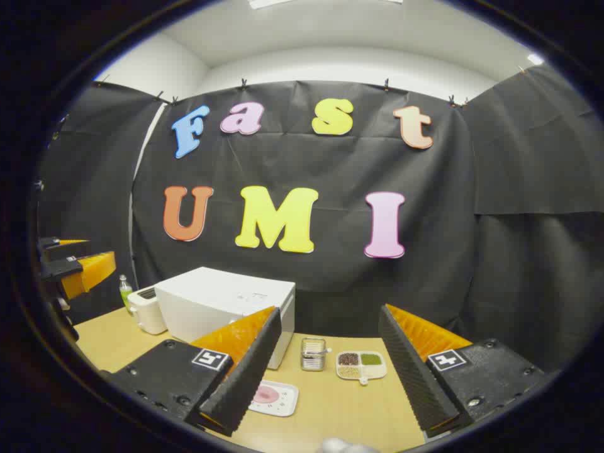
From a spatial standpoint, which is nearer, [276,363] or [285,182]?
[276,363]

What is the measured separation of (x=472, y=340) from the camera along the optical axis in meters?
0.500

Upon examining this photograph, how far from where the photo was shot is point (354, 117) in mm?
797

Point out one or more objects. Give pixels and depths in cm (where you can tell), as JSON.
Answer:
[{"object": "microwave", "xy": [222, 305], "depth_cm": 48.1}, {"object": "white tray", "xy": [274, 397]}, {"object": "small rack", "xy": [313, 353], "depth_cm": 53.2}, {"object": "green bottle", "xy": [125, 288]}, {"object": "small white appliance", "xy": [146, 311]}, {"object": "worktop", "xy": [354, 409]}]

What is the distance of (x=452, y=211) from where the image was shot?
69.9 centimetres

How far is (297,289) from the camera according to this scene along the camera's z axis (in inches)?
32.94

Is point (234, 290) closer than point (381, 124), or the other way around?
point (234, 290)

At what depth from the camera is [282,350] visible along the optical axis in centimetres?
52.7

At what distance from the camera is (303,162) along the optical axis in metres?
0.842

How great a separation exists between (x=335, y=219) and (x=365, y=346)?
1.942ft

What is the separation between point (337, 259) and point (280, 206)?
1.157 ft

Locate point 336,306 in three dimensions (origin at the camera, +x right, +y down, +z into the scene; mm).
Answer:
(143, 399, 805)

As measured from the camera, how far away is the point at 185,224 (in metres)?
0.911

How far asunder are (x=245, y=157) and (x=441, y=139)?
0.941 metres

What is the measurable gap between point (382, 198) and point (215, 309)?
0.753 m

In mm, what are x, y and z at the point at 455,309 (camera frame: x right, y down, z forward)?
(731, 457, 679)

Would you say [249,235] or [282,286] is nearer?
[282,286]

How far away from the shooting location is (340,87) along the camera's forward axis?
795mm
